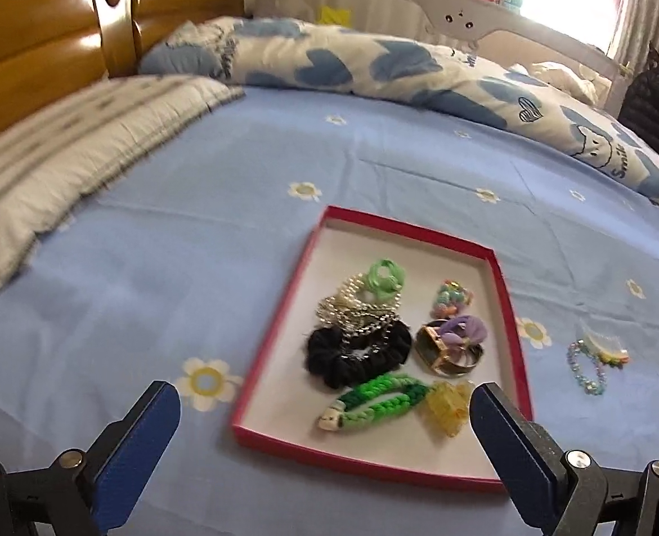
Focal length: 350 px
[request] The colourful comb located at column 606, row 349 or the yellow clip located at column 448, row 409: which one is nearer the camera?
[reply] The yellow clip.
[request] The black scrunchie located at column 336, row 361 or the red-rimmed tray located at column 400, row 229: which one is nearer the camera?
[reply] The black scrunchie.
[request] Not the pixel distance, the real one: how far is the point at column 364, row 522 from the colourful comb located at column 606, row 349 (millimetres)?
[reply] 352 mm.
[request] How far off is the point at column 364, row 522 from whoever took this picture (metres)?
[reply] 0.174 m.
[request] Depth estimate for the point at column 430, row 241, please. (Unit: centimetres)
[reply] 40.5 cm.
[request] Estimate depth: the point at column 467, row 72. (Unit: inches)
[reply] 33.5 in.
